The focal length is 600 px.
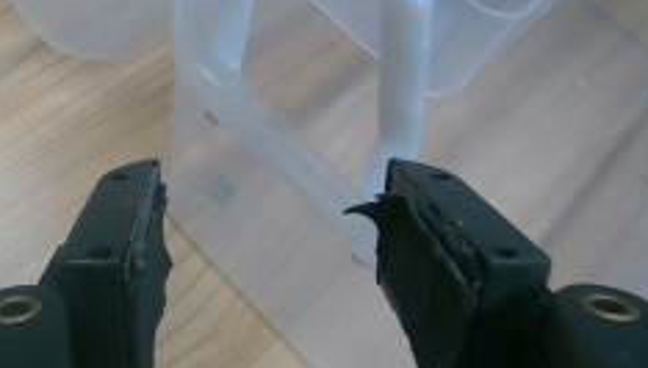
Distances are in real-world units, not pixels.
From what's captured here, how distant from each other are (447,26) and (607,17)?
32.4 centimetres

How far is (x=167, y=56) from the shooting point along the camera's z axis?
286 millimetres

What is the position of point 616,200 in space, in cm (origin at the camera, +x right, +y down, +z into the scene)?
(14.8, 0.9, 33.6)

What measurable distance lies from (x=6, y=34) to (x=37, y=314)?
23.8 cm

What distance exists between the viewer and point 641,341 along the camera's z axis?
2.84 inches

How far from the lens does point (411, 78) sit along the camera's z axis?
0.139 meters

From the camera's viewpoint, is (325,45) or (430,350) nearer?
(430,350)

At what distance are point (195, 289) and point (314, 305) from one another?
0.050m

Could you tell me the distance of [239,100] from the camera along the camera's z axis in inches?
6.36

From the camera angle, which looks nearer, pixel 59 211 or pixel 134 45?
pixel 59 211

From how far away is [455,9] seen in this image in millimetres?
130

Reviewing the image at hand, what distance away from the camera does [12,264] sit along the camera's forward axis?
0.214m

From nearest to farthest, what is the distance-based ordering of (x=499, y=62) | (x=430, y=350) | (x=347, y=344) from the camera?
(x=430, y=350)
(x=347, y=344)
(x=499, y=62)

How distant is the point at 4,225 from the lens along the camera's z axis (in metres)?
0.219

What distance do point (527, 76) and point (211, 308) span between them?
0.230 meters

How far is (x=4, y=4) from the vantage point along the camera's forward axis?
269mm

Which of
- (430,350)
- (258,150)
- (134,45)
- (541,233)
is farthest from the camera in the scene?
(541,233)

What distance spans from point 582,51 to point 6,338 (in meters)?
0.386

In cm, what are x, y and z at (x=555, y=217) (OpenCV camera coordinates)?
(11.2, 1.7, 31.6)

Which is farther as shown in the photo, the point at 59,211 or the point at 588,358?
the point at 59,211

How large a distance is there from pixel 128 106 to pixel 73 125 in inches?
1.06

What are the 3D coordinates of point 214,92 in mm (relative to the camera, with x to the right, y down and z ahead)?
(-30, -25, 164)

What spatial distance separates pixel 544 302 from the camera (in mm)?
83
